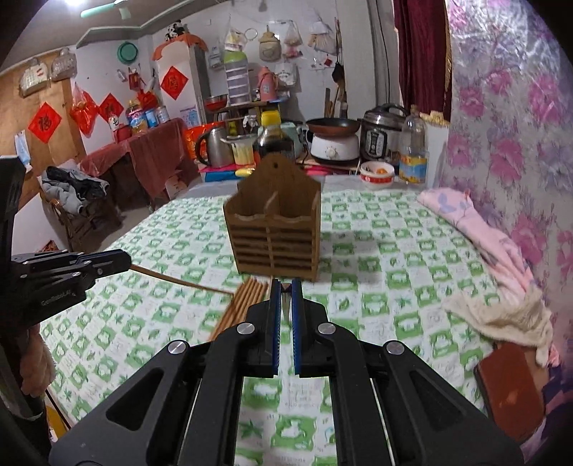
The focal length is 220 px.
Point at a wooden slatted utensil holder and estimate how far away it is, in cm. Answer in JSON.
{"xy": [273, 214], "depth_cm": 33.7}
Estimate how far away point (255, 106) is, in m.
1.95
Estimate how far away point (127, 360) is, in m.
0.22
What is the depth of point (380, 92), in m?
1.73
